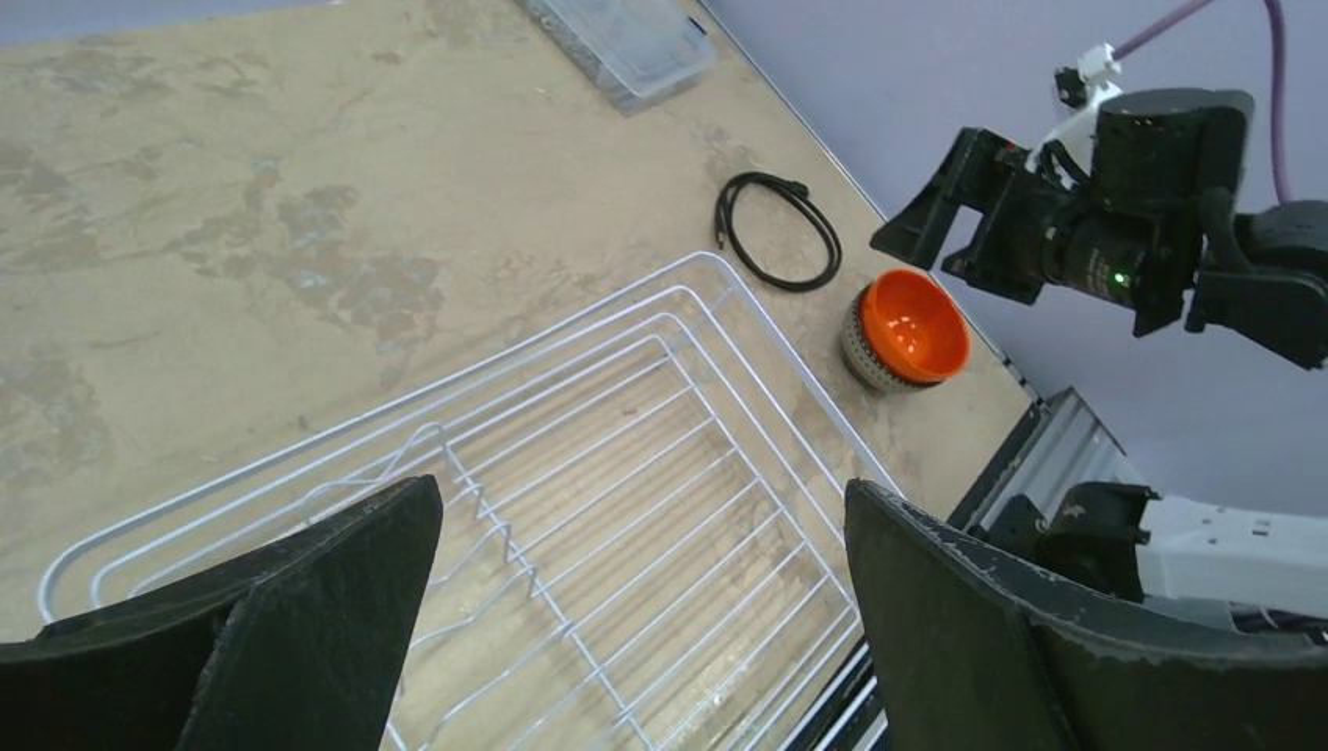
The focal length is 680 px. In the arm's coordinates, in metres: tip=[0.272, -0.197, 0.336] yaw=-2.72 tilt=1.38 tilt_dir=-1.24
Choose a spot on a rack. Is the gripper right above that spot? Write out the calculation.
Rack: pixel (642, 449)
Spot straight below the gripper: (445, 663)
Offset right in the picture ≈ 0.123 m
Offset up in the picture ≈ 0.161 m
Picture right, in the arm's axes = (cos(yaw), sin(yaw)) = (cos(-2.72), sin(-2.72)) = (-0.912, -0.409)
Picture up, in the arm's axes = (-sin(yaw), cos(yaw)) = (0.409, -0.912)
Move = offset right · picture right + offset up · picture up = 0.123 · (-0.912, -0.409) + 0.161 · (0.409, -0.912) = (-0.046, -0.197) m
Target = tip + move = (0.272, -0.197) + (-0.046, -0.197) = (0.226, -0.394) m
Distance to move = √((-0.046)² + (-0.197)²) = 0.202 m
Lined up (within 0.02 m)? 0.202 ≥ 0.02, so no
